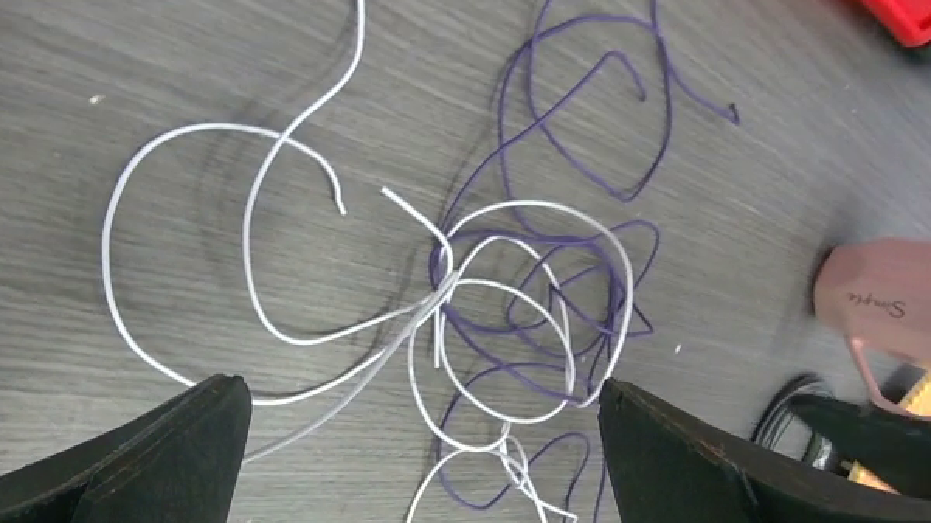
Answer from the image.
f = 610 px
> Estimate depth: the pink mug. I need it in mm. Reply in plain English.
The range from the camera to the pink mug is 387 millimetres.
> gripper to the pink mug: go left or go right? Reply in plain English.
In this image, the pink mug sits on the gripper's right.
